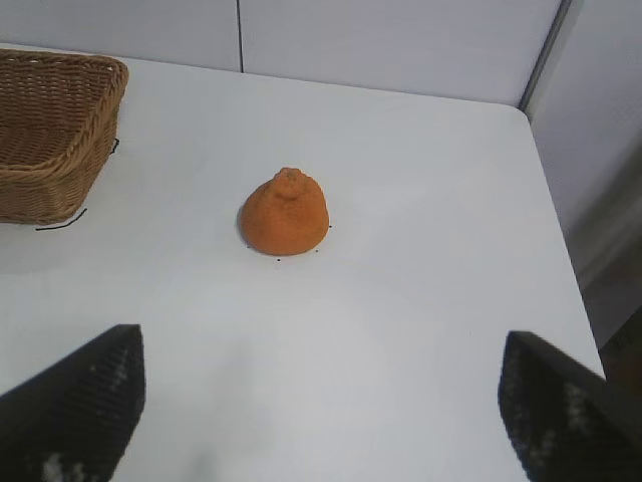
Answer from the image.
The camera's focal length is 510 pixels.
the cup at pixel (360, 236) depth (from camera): Cup not found
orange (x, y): (285, 213)
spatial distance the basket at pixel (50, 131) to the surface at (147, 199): 0.165m
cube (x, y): Not in the image
